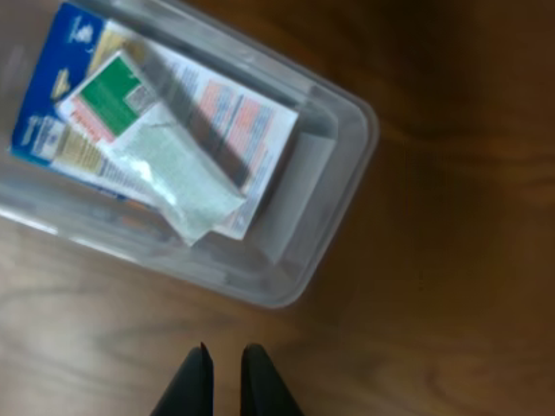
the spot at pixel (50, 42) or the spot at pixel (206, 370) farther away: the spot at pixel (50, 42)
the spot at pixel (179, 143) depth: 26.7 centimetres
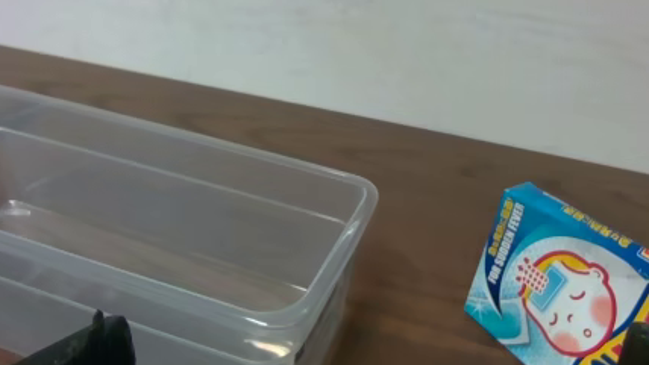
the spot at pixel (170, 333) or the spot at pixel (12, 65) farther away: the spot at pixel (12, 65)
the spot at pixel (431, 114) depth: 59.7 centimetres
